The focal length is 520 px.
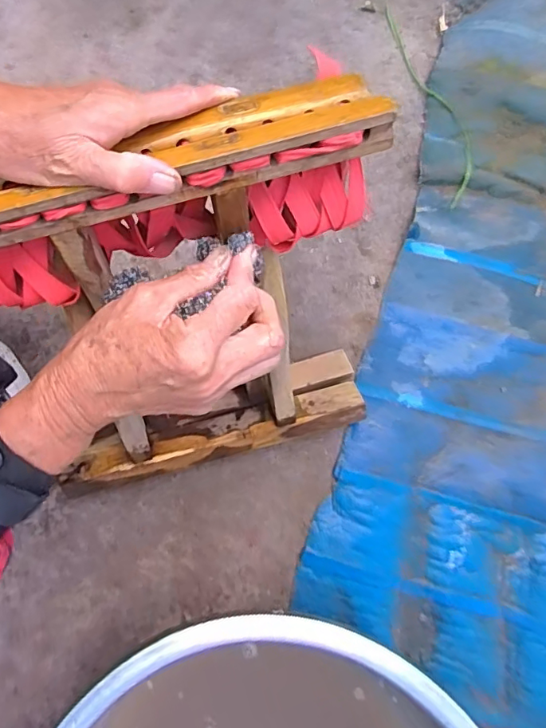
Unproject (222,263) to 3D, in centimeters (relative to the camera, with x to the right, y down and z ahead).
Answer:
(-3.3, -6.6, 31.2)

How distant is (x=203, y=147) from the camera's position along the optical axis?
0.873ft

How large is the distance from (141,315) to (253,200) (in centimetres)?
10.9

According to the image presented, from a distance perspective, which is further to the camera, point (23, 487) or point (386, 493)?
point (386, 493)

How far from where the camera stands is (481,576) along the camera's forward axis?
60.0 centimetres

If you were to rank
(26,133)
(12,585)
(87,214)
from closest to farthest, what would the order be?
(26,133), (87,214), (12,585)

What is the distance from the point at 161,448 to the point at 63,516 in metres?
0.129

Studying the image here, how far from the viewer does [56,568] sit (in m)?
0.544

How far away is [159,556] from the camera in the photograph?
56.2 centimetres

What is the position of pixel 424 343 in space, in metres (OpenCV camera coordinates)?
(0.156, -0.036, 0.594)

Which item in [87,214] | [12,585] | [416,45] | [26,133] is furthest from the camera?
[416,45]

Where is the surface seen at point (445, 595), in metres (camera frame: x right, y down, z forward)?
(0.154, 0.202, 0.596)

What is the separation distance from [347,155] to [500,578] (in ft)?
1.544

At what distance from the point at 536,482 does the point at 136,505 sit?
39.9cm

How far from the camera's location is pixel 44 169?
0.242 m

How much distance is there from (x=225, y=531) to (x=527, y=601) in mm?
292

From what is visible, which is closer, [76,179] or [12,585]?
[76,179]

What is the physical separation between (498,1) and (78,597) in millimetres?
836

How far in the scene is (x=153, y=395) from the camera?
290mm

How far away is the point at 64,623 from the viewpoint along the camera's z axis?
21.70 inches

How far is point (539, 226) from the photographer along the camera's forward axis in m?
0.609

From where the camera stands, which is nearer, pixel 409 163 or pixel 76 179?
pixel 76 179

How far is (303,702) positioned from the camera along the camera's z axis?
21.75 inches
